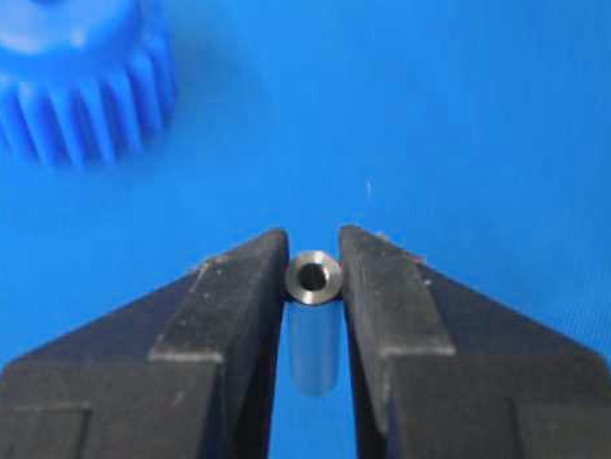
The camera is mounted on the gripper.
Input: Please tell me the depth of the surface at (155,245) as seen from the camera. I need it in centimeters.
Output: 25.5
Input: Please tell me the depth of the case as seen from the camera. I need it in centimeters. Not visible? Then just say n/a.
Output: n/a
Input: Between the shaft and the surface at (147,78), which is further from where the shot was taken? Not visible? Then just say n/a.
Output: surface at (147,78)
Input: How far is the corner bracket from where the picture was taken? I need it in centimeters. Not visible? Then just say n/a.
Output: n/a
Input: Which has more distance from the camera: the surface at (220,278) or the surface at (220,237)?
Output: surface at (220,237)
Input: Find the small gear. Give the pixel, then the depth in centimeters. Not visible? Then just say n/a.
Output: (66,50), 24.0 centimetres
